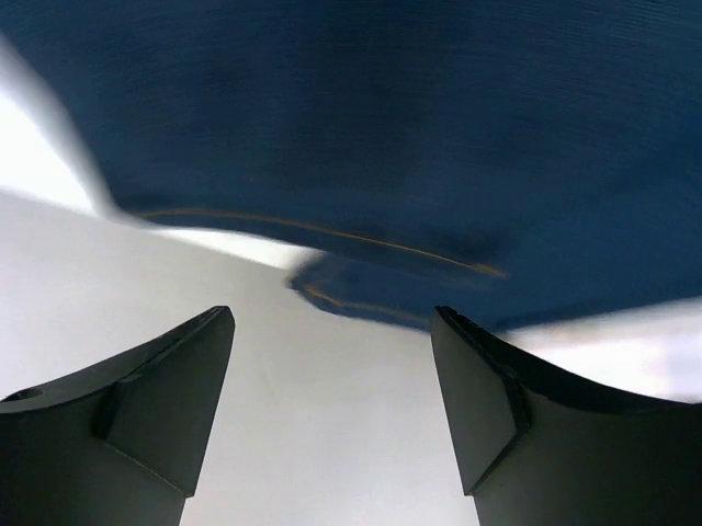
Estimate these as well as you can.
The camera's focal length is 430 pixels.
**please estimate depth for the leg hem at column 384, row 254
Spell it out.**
eighteen centimetres

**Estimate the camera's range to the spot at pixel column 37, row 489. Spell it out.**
six centimetres

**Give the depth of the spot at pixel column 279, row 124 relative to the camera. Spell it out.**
twelve centimetres

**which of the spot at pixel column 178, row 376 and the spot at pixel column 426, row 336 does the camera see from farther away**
the spot at pixel column 426, row 336

